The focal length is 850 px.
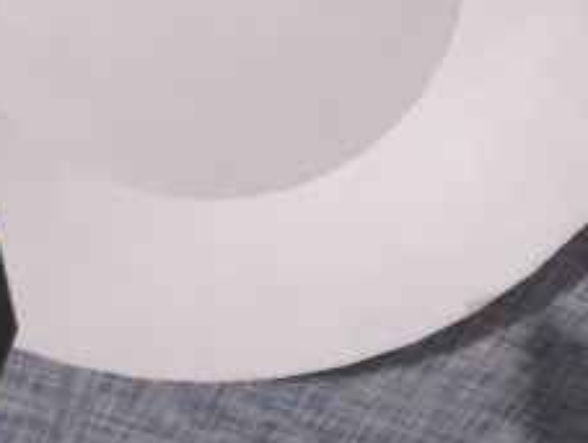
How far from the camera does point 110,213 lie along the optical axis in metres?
0.210

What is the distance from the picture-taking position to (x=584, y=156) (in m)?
0.187

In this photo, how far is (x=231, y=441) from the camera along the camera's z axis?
0.269 meters

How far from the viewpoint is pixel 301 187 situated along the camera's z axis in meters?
0.210

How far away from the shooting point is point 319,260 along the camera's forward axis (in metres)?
0.214

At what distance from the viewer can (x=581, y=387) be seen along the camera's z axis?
0.257m

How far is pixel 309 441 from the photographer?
26.9cm
